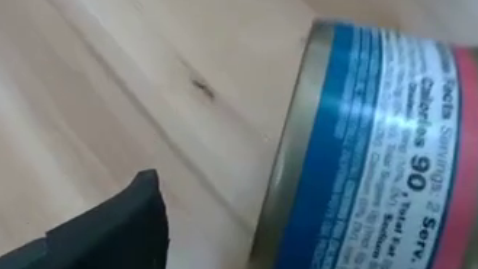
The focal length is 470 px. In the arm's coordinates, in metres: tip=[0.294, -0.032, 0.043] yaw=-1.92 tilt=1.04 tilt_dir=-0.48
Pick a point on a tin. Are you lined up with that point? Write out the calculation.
Tin: pixel (390, 207)
Spot straight below the gripper: (337, 198)
Offset right in the picture ≈ 0.002 m
Offset up in the picture ≈ -0.014 m
Picture right, in the arm's axes = (cos(yaw), sin(yaw)) = (cos(-1.92), sin(-1.92)) = (-0.342, -0.940)
Picture up, in the arm's axes = (-sin(yaw), cos(yaw)) = (0.940, -0.342)
Move = offset right × picture right + offset up × picture up = 0.002 × (-0.342, -0.940) + (-0.014) × (0.940, -0.342) = (-0.014, 0.003) m
Goal = tip + move = (0.294, -0.032) + (-0.014, 0.003) = (0.280, -0.029) m
Distance to move = √((-0.014)² + 0.003²) = 0.014 m
Lined up (within 0.02 m)? 0.014 < 0.02, so yes
